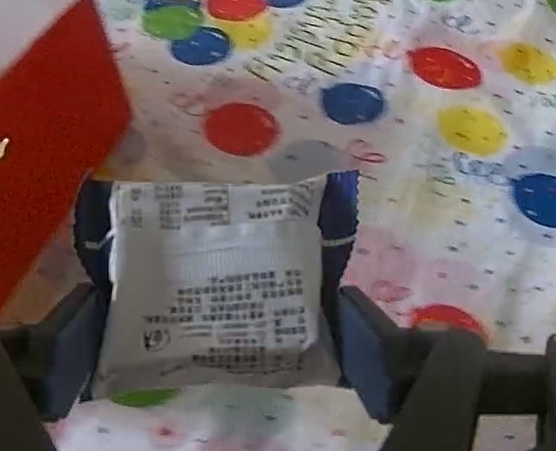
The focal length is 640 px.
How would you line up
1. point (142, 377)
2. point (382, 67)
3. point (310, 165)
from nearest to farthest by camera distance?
point (142, 377), point (310, 165), point (382, 67)

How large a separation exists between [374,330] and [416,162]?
27.6cm

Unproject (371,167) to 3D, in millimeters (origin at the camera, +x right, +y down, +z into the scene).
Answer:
(55, -33, 371)

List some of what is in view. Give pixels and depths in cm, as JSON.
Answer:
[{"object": "white-and-blue snack packet", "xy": [214, 278], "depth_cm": 14.3}]

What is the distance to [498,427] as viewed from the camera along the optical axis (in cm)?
25.9

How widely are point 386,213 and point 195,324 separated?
0.229 m

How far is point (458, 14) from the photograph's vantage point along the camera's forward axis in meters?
0.451

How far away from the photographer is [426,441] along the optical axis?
6.9 centimetres

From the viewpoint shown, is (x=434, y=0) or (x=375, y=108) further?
(x=434, y=0)

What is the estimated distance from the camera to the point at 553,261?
0.324 meters

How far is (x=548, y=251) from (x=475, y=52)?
0.553 ft

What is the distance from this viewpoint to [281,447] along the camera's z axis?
0.281 meters

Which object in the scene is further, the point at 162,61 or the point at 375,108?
the point at 162,61

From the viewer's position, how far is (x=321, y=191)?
15.3 cm

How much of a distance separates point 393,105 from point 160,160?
0.152 metres

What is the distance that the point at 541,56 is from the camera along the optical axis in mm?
418

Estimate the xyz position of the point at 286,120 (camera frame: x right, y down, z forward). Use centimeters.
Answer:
(0.6, -6.6, 40.1)

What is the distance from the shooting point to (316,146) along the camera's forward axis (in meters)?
0.385
